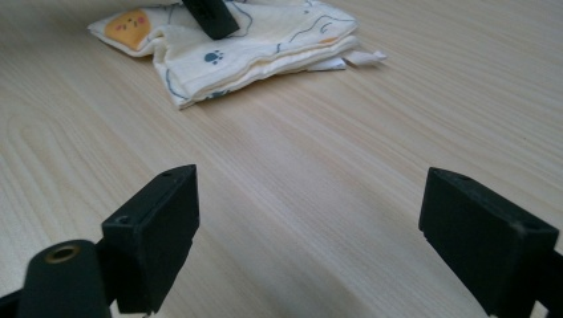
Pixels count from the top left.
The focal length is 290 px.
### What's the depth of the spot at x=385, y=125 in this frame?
approximately 7.7 inches

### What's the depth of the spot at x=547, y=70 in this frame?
approximately 9.6 inches

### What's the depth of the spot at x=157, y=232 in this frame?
approximately 2.7 inches

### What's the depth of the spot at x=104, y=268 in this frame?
approximately 2.5 inches

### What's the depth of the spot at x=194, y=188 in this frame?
approximately 3.7 inches

